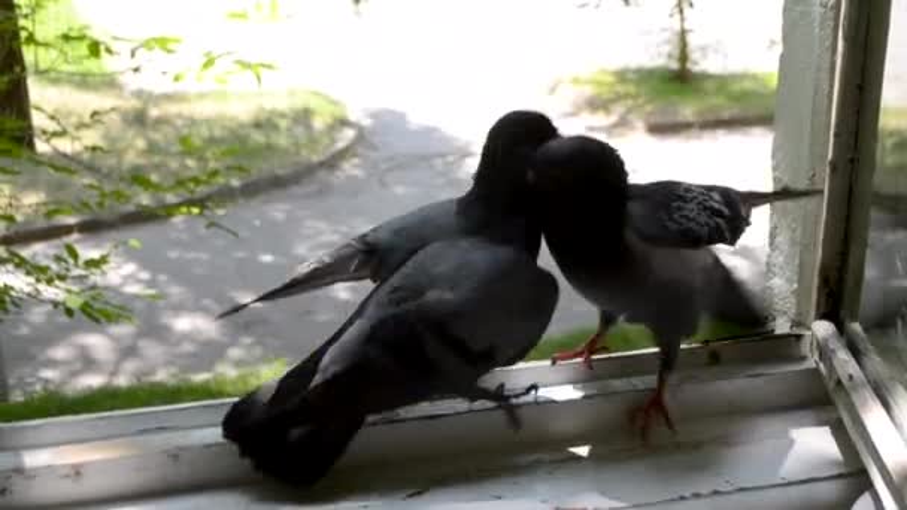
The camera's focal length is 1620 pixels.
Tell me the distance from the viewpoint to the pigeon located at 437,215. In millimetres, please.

around 1137 millimeters

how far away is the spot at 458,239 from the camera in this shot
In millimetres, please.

around 1109 millimeters

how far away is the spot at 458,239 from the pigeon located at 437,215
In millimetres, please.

around 36 millimeters

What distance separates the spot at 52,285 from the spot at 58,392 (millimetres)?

around 79 millimeters

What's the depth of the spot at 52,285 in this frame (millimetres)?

around 1152 millimeters

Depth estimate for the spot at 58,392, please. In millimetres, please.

around 1164 millimeters

